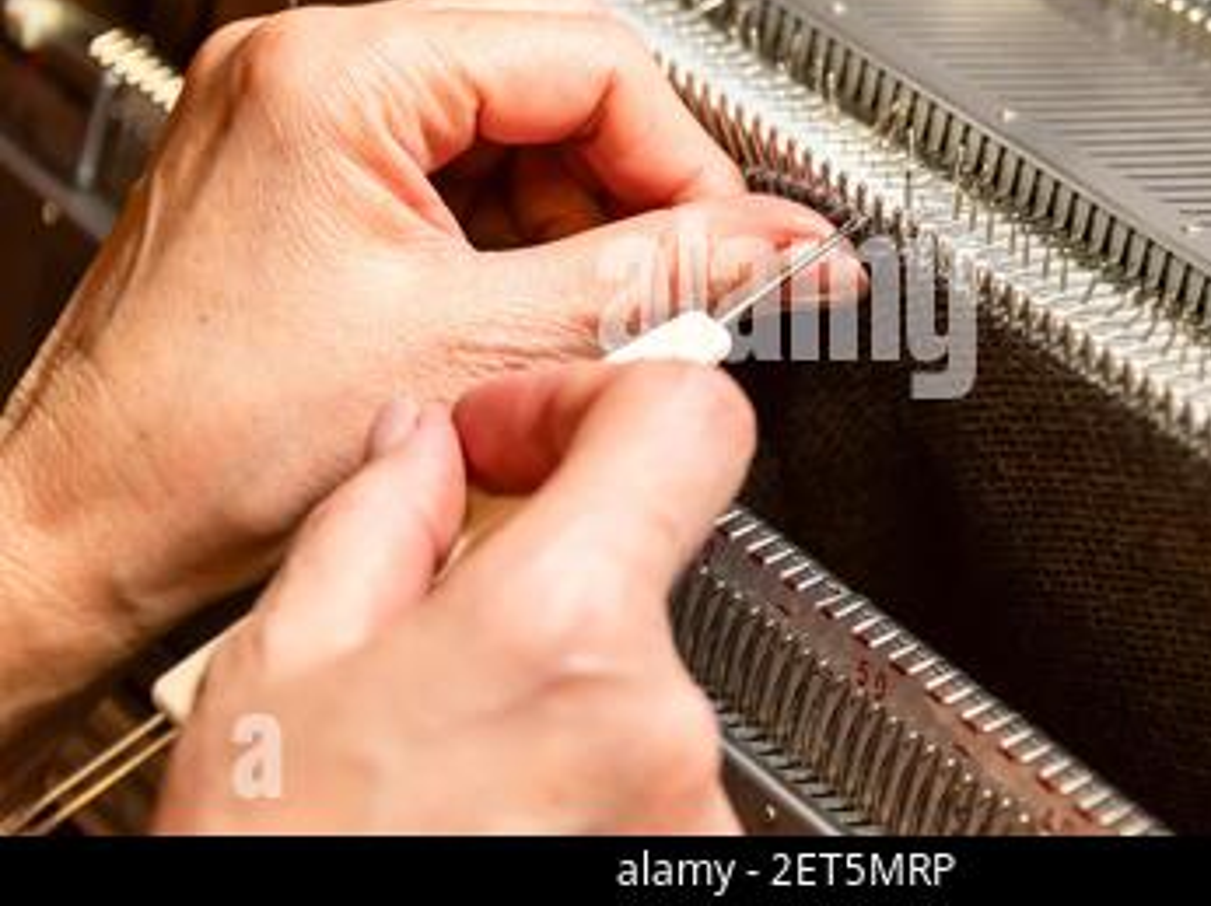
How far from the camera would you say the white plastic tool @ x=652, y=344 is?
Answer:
Approximately 501 millimeters.
